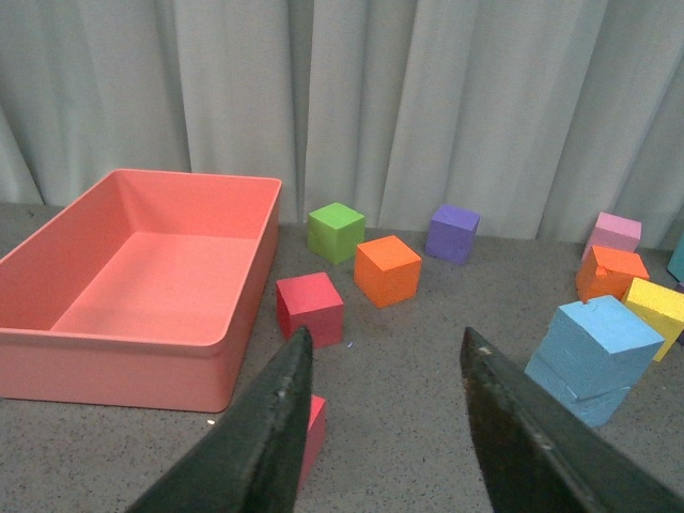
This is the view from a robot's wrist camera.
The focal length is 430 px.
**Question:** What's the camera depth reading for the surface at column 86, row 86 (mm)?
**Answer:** 625 millimetres

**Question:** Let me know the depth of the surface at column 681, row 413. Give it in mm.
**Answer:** 436 millimetres

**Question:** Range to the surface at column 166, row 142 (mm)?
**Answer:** 653 millimetres

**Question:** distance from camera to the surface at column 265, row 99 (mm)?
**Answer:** 602 millimetres

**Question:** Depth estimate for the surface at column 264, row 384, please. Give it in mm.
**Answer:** 76 millimetres

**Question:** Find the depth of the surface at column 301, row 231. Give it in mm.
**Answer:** 698 millimetres

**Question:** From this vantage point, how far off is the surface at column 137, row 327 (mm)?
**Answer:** 488 millimetres

